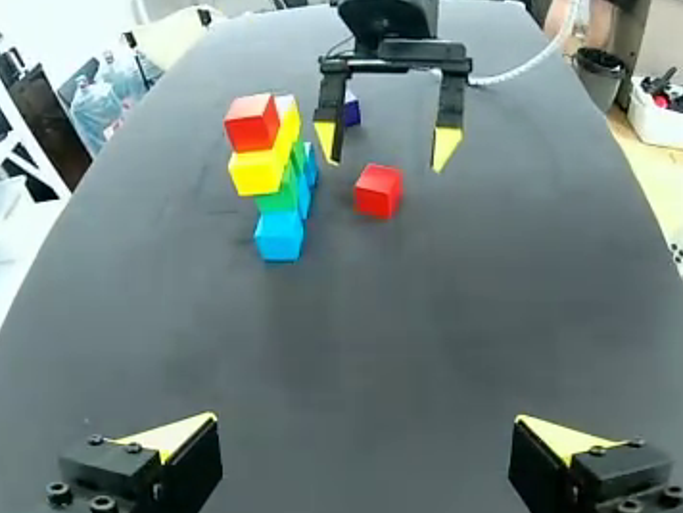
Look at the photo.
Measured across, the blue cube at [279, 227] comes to 4 cm.
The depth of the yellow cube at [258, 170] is 27 cm.
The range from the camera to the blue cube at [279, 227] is 31 cm.
